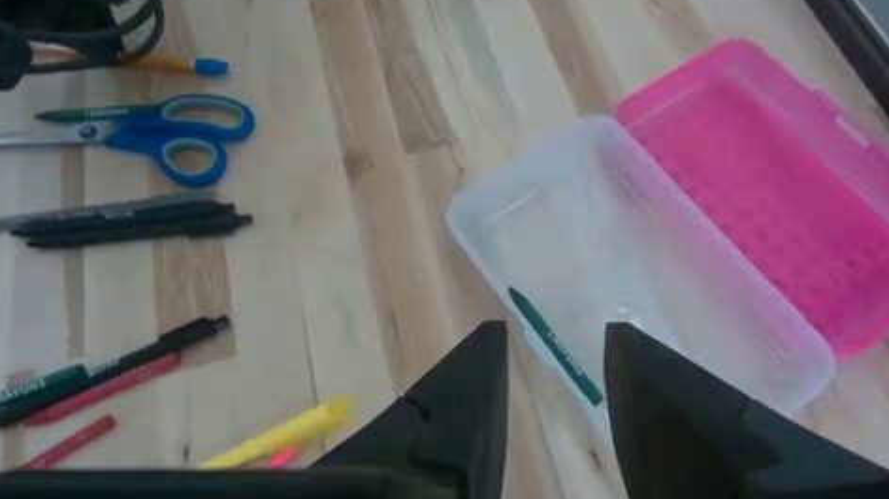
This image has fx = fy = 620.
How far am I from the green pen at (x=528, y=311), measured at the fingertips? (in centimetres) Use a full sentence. The green pen at (x=528, y=311) sits 27.3 centimetres from the gripper's fingertips.
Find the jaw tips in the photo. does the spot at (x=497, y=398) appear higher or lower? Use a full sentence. The spot at (x=497, y=398) is lower in the photo.
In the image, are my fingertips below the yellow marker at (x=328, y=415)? No.
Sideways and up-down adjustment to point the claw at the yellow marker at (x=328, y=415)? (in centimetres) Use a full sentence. Aligning the claw with the yellow marker at (x=328, y=415) in the gripper's frame takes 10.8 centimetres left and 16.2 centimetres down.
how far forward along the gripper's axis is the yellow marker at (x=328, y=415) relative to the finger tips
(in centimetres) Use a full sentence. The gripper's remaining advance to be level with the yellow marker at (x=328, y=415) is 19.9 centimetres.
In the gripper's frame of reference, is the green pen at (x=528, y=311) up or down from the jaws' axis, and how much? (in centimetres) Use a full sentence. The up/down move of the end effector in its own frame that lines it up with the green pen at (x=528, y=311) is 11.9 centimetres down.
